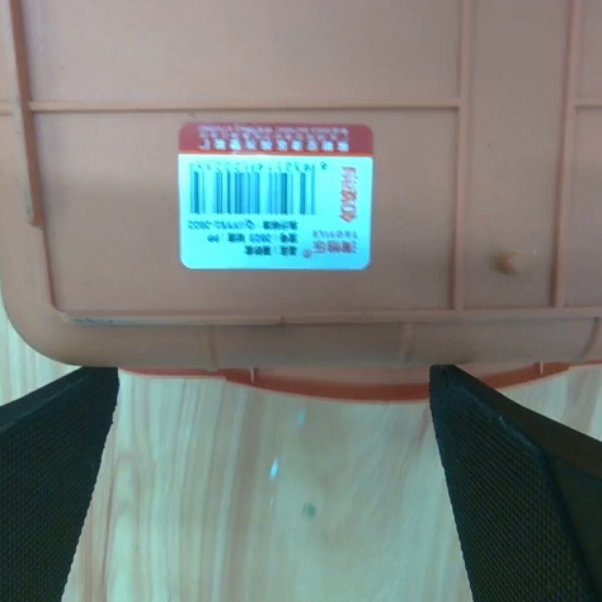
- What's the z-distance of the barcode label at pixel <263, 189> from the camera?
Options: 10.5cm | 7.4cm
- 10.5cm
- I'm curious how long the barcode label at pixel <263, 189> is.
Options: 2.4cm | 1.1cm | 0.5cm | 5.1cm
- 2.4cm
